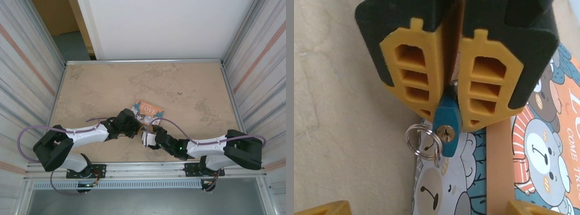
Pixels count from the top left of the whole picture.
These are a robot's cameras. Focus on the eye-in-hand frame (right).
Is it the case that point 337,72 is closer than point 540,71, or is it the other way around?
point 540,71

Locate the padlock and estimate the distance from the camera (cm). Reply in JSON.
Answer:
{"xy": [446, 123], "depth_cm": 10.5}

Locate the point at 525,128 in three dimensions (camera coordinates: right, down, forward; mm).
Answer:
(44, 11, 124)

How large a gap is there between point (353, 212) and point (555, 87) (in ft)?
0.50

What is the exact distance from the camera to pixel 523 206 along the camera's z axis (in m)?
0.08

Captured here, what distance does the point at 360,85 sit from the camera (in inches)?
6.35

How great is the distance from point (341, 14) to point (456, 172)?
13.1 centimetres

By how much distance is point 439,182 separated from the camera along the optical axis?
134mm

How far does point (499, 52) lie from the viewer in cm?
7.2

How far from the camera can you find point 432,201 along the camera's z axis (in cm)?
13.4

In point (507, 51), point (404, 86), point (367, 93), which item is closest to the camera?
point (507, 51)

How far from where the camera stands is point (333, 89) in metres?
0.15

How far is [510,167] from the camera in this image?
108 millimetres

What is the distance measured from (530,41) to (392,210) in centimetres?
12.3

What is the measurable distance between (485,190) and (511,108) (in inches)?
1.56

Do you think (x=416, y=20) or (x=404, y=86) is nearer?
(x=416, y=20)

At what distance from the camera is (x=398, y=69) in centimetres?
9.2

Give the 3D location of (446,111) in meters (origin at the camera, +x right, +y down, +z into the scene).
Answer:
(0.004, 0.002, 0.102)
